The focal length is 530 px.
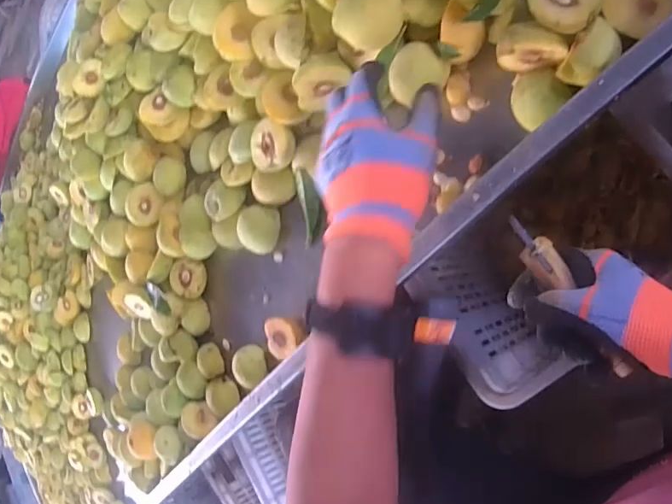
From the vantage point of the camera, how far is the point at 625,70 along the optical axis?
1.077 ft

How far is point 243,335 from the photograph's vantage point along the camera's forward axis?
2.270 feet

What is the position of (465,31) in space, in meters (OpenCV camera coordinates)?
(0.103, -0.191, 0.415)

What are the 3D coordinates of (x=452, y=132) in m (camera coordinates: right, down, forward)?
(0.107, -0.113, 0.480)

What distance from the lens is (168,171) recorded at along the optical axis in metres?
0.73

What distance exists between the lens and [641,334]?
0.879 feet

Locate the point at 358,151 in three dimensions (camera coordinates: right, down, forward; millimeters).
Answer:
(15, -70, 367)

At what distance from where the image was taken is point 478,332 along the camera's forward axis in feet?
2.25

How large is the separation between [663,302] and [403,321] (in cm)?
17.4

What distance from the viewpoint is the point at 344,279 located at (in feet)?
1.16

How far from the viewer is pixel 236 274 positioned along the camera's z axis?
27.93 inches

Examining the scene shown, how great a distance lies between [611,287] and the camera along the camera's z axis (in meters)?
0.29

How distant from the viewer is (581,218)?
2.386 feet

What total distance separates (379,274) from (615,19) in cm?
27.4
